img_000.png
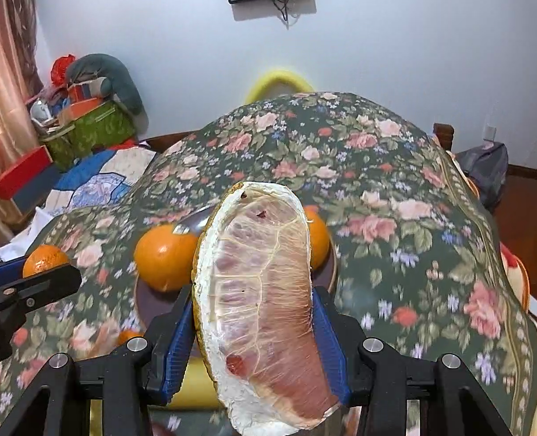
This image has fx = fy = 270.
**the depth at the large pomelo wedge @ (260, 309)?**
about 101 mm

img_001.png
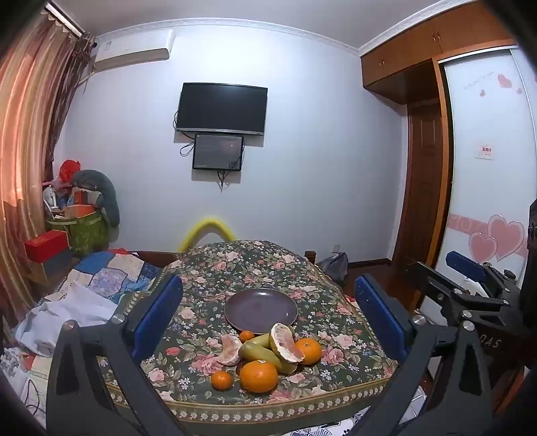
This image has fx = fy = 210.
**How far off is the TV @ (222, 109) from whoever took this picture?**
about 1461 mm

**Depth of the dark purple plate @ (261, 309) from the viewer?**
about 524 mm

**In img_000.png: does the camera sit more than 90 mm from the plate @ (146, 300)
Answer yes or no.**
yes

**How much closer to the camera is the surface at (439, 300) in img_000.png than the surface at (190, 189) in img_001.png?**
1401 mm

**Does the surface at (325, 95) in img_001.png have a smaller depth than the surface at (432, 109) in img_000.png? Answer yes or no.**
no

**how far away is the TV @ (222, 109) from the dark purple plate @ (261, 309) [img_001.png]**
about 1491 mm

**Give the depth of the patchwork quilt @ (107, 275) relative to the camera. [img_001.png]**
about 775 mm

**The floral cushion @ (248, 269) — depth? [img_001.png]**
about 828 mm

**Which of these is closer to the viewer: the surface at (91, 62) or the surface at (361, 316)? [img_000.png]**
the surface at (361, 316)

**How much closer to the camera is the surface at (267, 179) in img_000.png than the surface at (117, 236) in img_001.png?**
1050 mm

